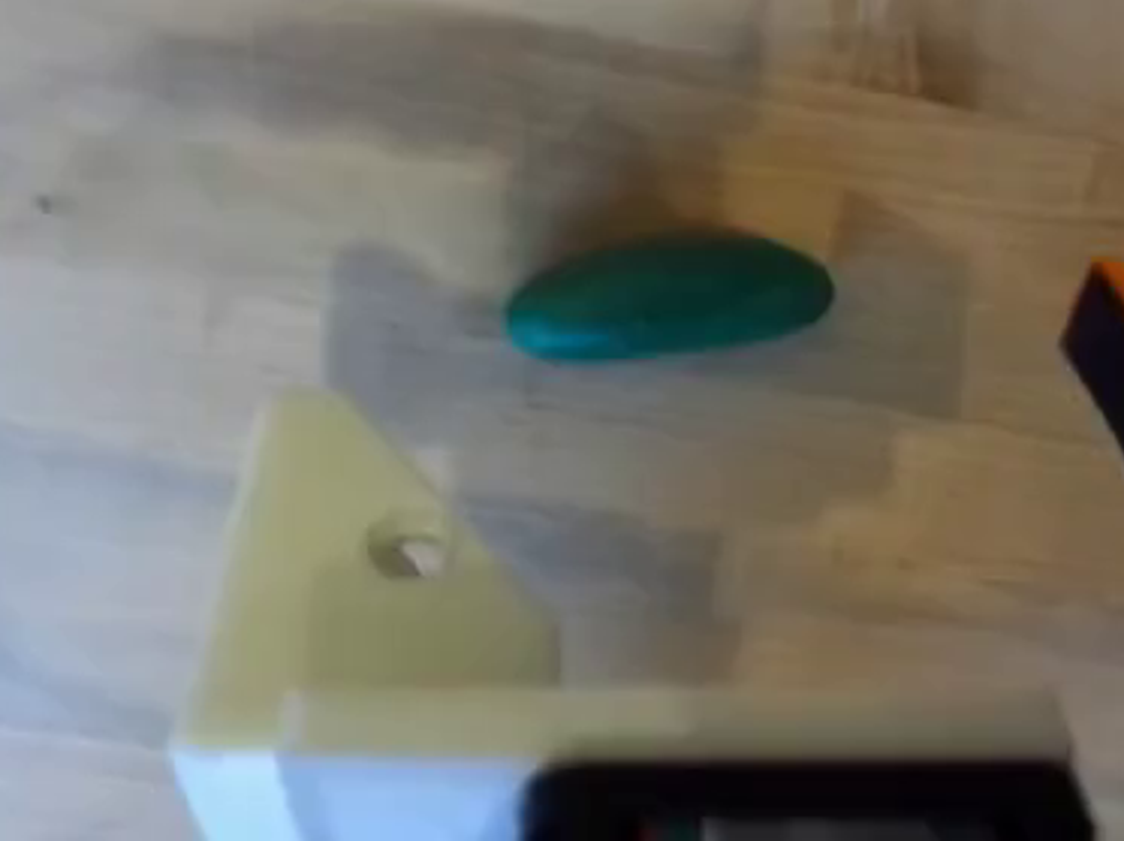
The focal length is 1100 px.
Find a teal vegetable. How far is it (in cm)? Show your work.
Position in the image: (670, 299)
Opposite edges: (505, 311), (829, 275)
Size in pixels = sqrt((829 - 505)**2 + (311 - 275)**2) = 326 px
Actual size ~ 9.0 cm
Distance = focal length * actual size / size in pixels = 1100 * 9.0 / 326 = 30.4 cm
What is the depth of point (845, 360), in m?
0.323
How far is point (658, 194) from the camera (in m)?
0.315
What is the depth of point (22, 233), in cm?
29.3
